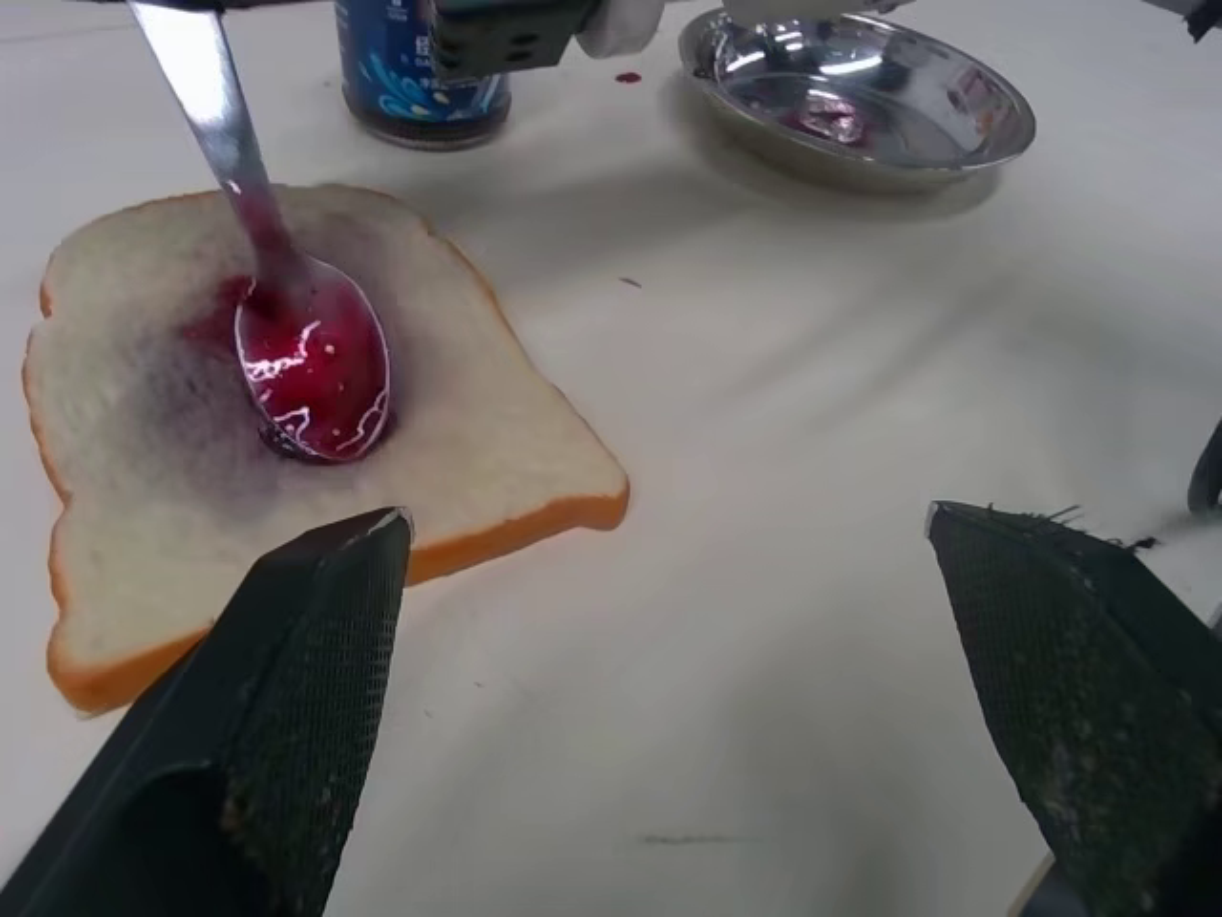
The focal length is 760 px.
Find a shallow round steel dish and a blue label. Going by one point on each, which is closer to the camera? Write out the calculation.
Shallow round steel dish: pixel (854, 100), depth ≈ 33.6 cm
Blue label: pixel (392, 81), depth ≈ 24.5 cm
Comparison: 24.5 < 33.6
Answer: blue label
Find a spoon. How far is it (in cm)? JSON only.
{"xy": [308, 329], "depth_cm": 14.8}
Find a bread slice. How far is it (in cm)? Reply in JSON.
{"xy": [172, 488], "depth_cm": 14.7}
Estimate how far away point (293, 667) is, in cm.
6.5
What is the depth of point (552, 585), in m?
0.158
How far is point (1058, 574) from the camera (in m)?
0.073
